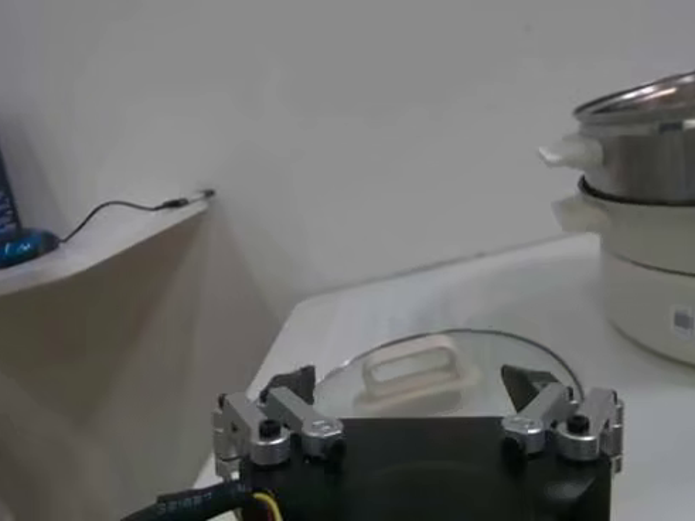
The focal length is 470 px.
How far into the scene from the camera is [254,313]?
881mm

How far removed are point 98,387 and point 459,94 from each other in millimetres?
894

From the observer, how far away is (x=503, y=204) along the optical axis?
2.473 ft

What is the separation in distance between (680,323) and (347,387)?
32.0cm

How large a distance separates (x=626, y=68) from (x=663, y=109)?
17.33 inches

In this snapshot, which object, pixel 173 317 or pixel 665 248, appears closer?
pixel 665 248

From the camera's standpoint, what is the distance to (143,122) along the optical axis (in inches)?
31.80

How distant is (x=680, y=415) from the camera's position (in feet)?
1.065

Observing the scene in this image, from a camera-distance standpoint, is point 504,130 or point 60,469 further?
point 60,469

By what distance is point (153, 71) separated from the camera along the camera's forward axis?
0.779 metres

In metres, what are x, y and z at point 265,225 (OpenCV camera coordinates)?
(-0.141, -0.060, 0.828)

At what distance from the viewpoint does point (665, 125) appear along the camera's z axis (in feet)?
1.026

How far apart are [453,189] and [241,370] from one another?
52.9cm

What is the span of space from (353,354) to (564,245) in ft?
1.279

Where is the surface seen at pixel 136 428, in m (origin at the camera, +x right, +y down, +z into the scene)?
(-0.439, 0.351, 1.000)

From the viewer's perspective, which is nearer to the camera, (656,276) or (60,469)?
(656,276)

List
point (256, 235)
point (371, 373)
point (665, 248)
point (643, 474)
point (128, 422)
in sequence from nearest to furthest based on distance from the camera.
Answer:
1. point (643, 474)
2. point (665, 248)
3. point (371, 373)
4. point (256, 235)
5. point (128, 422)

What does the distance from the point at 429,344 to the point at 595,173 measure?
0.213 metres

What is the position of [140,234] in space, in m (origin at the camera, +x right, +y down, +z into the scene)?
(-0.266, -0.034, 0.624)

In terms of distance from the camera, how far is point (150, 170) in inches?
32.68

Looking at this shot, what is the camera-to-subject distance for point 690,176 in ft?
1.021

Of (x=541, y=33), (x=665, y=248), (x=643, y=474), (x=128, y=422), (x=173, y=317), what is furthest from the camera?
(x=128, y=422)

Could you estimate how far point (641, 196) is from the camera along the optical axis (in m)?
0.352
